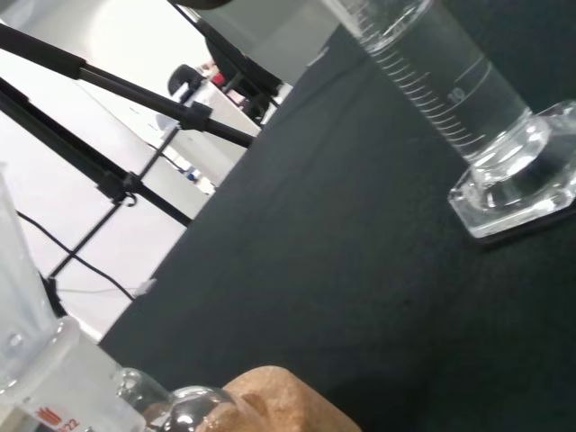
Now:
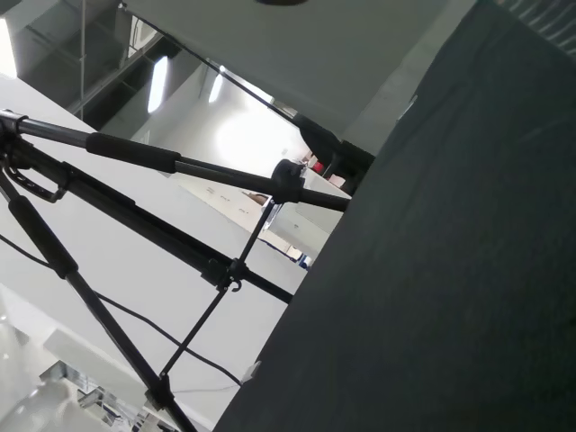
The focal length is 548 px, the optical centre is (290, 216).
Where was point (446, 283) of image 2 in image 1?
[332, 246]
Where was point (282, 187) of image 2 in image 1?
[190, 114]
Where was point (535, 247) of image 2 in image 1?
[398, 234]
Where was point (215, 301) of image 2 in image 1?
[109, 215]
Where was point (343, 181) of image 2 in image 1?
[242, 98]
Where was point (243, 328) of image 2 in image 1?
[125, 235]
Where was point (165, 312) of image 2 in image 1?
[42, 211]
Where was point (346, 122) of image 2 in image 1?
[254, 43]
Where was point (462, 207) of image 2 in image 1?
[352, 182]
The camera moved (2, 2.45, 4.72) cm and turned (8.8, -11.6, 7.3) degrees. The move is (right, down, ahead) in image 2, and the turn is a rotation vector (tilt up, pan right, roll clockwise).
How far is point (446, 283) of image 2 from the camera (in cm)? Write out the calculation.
Same point in image 1: (332, 246)
Lens distortion: small
With the camera's turn undone = (332, 246) rotated by (-8.8, 11.6, -7.3) degrees = (458, 321)
Parallax in y = 321 - 283 = 38 px
Pixels from centre = 321 - 216 = 105 px
Depth = (focal length * move down - pixels from centre * move ahead) / parallax = (548 * 2.45 - 105 * 4.72) / 38 = (1342.6 - 495.6) / 38 = 847 / 38 = 22.3 cm
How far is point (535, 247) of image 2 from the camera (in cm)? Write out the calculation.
Same point in image 1: (398, 234)
Lens distortion: small
With the camera's turn undone = (398, 234) rotated by (-8.8, 11.6, -7.3) degrees = (530, 301)
Parallax in y = 301 - 247 = 54 px
Pixels from centre = 301 - 216 = 85 px
Depth = (focal length * move down - pixels from centre * move ahead) / parallax = (548 * 2.45 - 85 * 4.72) / 54 = (1342.6 - 401.2) / 54 = 941.4 / 54 = 17.4 cm
